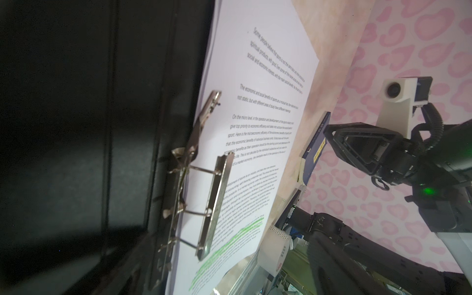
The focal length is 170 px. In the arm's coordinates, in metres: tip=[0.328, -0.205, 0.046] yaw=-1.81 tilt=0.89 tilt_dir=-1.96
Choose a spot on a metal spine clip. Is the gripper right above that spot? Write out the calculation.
Metal spine clip: pixel (214, 202)
Where the gripper would land: (187, 207)
Error right in the image ≈ 0.020 m
Error up in the image ≈ -0.010 m (measured parallel to the ground, though from here the point appears above the landing spot)
Image right, in the arm's axes = (cos(yaw), sin(yaw)) = (cos(-1.81), sin(-1.81)) = (-0.237, -0.972)
Image up, in the arm's axes = (-sin(yaw), cos(yaw)) = (0.972, -0.237)
Move = error right × image right + error up × image up = 0.020 × (-0.237, -0.972) + (-0.010) × (0.972, -0.237) = (-0.014, -0.017) m
New position = tip + move = (0.328, -0.205) + (-0.014, -0.017) = (0.314, -0.222) m
Distance to move = √((-0.014)² + (-0.017)²) = 0.022 m
Lined up (within 0.02 m)? 0.022 ≥ 0.02, so no
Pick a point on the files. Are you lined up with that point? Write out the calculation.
Files: pixel (255, 153)
Where the gripper would land: (187, 207)
Error right in the image ≈ 0.087 m
Error up in the image ≈ -0.005 m (measured parallel to the ground, though from here the point appears above the landing spot)
Image right, in the arm's axes = (cos(yaw), sin(yaw)) = (cos(-1.81), sin(-1.81)) = (-0.237, -0.972)
Image up, in the arm's axes = (-sin(yaw), cos(yaw)) = (0.972, -0.237)
Move = error right × image right + error up × image up = 0.087 × (-0.237, -0.972) + (-0.005) × (0.972, -0.237) = (-0.025, -0.083) m
New position = tip + move = (0.328, -0.205) + (-0.025, -0.083) = (0.303, -0.288) m
Distance to move = √((-0.025)² + (-0.083)²) = 0.087 m
Lined up (within 0.02 m)? 0.087 ≥ 0.02, so no
